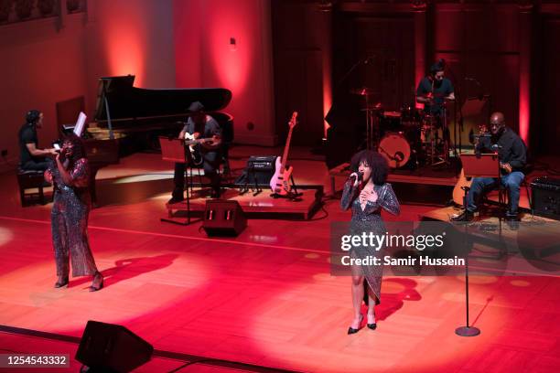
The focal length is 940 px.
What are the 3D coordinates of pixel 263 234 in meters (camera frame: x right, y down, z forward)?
(-0.19, 0.53, 10.41)

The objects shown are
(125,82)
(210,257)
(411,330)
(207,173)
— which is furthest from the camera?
(125,82)

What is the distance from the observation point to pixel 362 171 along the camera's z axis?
7164 millimetres

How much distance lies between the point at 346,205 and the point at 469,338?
140 cm

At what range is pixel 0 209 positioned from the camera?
12.0 m

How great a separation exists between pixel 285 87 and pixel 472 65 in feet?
10.5

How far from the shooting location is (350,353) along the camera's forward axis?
279 inches

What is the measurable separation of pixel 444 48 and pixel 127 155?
512 cm

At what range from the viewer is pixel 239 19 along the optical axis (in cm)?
1538

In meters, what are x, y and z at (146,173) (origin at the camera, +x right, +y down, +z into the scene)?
(-1.96, -0.20, 13.91)

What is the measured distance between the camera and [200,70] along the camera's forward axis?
16031mm

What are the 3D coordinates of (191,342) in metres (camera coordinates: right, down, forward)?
(-0.69, 1.23, 7.42)

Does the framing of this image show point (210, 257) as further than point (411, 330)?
Yes

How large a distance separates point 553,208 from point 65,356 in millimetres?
4657

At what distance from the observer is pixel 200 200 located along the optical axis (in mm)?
11367

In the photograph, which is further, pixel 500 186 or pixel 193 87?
pixel 193 87

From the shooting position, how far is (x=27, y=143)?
39.1ft

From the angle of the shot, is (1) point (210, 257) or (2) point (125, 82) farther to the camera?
(2) point (125, 82)

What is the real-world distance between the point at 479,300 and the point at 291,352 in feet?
6.25

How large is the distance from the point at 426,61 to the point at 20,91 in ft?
20.3

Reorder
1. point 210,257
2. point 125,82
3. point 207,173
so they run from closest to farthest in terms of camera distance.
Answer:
1. point 210,257
2. point 207,173
3. point 125,82

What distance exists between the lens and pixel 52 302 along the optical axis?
853 centimetres

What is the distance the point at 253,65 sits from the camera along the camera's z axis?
608 inches
